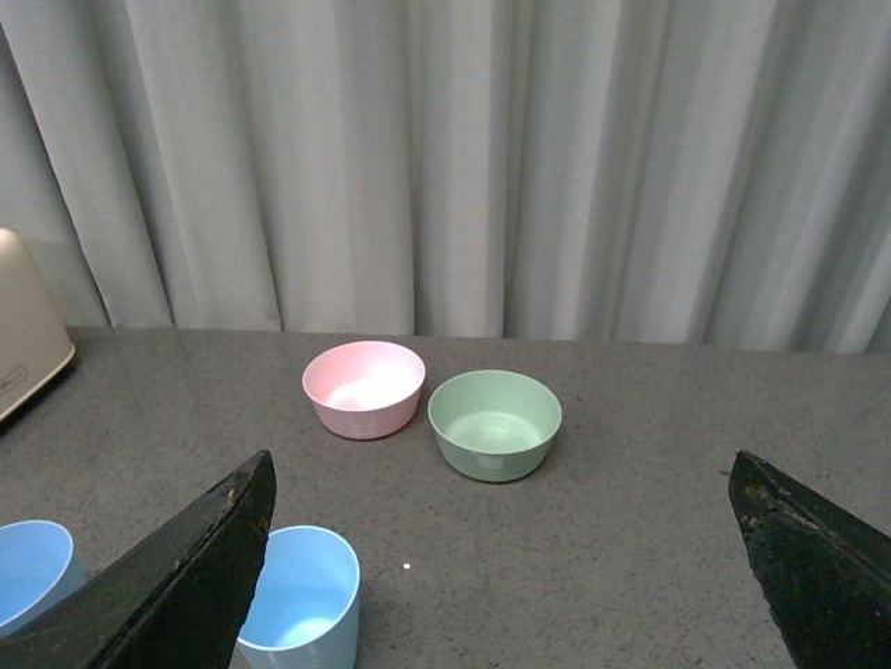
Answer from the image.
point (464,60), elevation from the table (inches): 12.3
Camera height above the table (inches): 13.6
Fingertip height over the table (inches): 10.9
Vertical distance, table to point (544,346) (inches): 0.0
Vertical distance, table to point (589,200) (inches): 6.8
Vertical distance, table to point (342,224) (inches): 5.7
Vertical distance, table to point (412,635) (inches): 0.0
